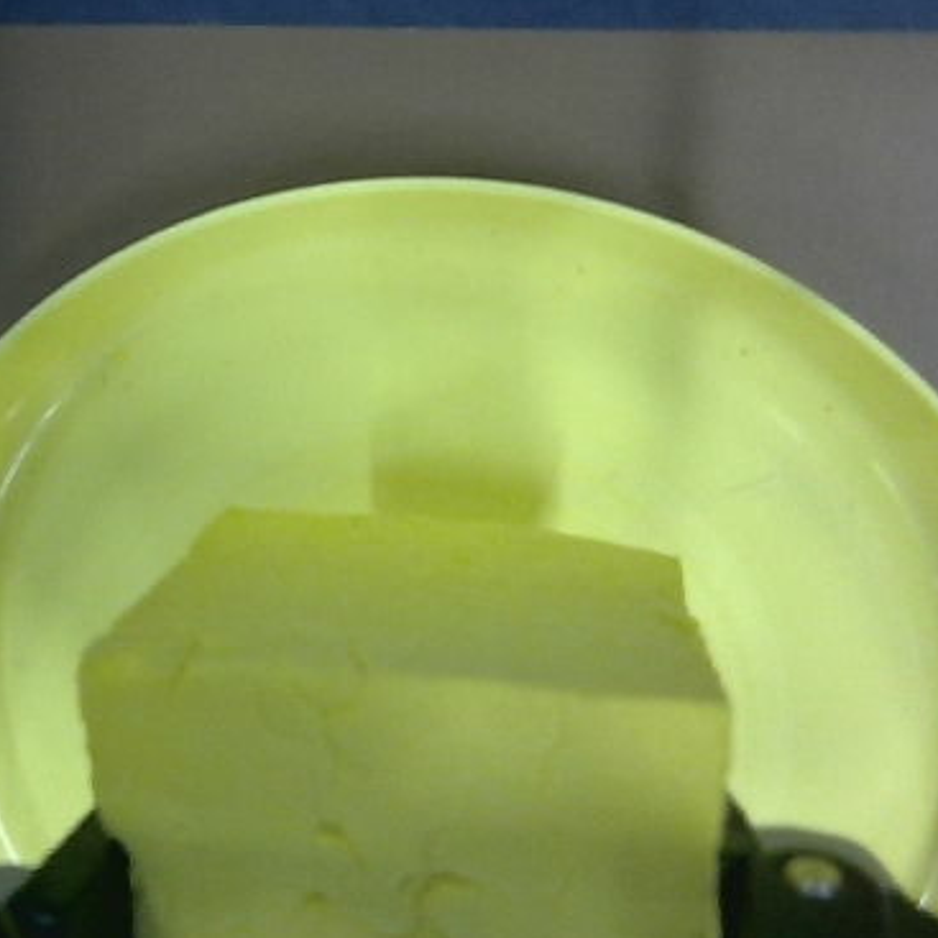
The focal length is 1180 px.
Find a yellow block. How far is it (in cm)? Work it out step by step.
Position in the image: (410, 752)
Opposite edges: (88, 733), (727, 733)
Size in pixels = 727 - 88 = 639 px
Actual size ≈ 6.3 cm
Distance from the camera = focal length × actual size / size in pixels = 1180 × 6.3 / 639 = 11.6 cm
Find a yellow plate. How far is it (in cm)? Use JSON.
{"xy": [870, 497], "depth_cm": 17.7}
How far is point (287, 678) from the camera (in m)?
0.117
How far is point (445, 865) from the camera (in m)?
0.119
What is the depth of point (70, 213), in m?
0.195
